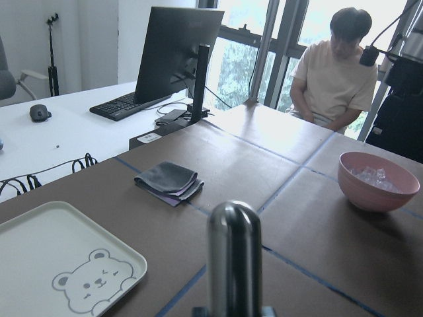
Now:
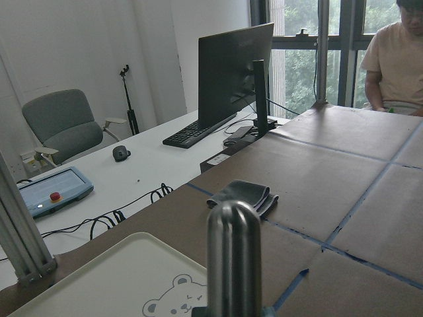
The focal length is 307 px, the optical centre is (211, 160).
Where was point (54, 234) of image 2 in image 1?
out of view
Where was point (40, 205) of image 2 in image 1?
out of view
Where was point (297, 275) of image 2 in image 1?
hidden
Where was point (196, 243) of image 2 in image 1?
[119, 219]
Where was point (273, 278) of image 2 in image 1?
[190, 258]
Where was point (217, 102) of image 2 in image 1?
[156, 80]
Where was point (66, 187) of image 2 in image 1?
out of view
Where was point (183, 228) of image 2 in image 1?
[106, 203]
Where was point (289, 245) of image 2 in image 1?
hidden
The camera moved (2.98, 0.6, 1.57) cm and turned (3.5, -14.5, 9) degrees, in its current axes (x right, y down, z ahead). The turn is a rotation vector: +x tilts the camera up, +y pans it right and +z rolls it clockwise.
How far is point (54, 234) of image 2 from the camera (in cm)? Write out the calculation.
Same point in image 1: out of view, so can't triangulate
Depth by eye ≈ 93.5 cm
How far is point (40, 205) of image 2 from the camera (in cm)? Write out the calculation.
Same point in image 1: out of view, so can't triangulate
Depth by eye ≈ 109.1 cm
